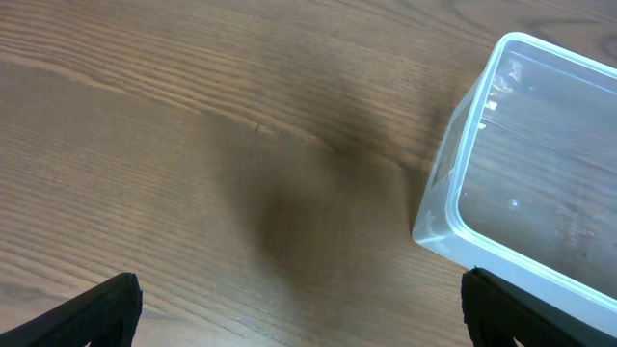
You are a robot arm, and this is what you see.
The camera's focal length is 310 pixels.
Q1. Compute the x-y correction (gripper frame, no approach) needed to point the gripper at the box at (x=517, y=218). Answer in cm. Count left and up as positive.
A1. (-20.0, -9.8)

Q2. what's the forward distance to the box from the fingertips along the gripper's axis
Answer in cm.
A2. 18.1

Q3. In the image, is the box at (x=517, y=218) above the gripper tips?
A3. yes

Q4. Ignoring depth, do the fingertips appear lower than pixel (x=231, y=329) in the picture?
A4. no

